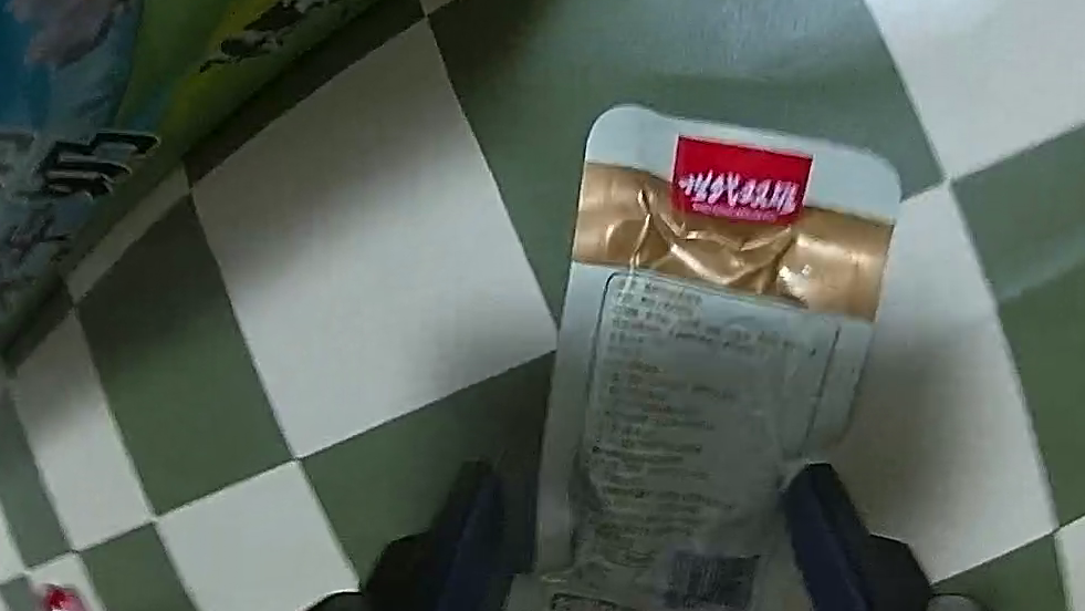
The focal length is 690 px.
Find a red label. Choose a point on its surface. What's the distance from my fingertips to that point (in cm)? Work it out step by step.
Where the fingertips would meet: at (649, 491), depth ≈ 12.9 cm
Red label: at (738, 184), depth ≈ 11.5 cm
Ahead = object depth − fingertip depth = 11.5 − 12.9 = -1.4 cm
Right of the fingertips ≈ 1.5 cm
Down from the fingertips ≈ -5.7 cm
Total distance = √(ahead² + right² + down²) = √((-1.4)² + 1.5² + (-5.7)²) = 6.1 cm
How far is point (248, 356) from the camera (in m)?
0.144
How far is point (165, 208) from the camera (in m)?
0.145
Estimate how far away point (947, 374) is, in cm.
11.3
